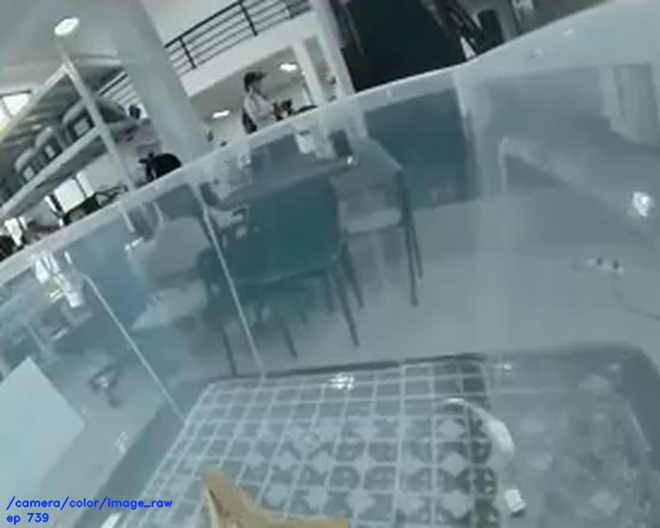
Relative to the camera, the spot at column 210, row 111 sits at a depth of 873 centimetres.
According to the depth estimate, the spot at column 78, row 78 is 174 centimetres from the camera.
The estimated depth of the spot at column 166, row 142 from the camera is 229 centimetres.
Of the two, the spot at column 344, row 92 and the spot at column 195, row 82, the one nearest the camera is the spot at column 344, row 92.
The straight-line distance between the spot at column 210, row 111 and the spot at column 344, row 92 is 599 centimetres.
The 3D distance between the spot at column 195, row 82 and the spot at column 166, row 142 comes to 622 centimetres.
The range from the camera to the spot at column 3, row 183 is 216 centimetres.
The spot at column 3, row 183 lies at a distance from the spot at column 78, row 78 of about 123 centimetres.
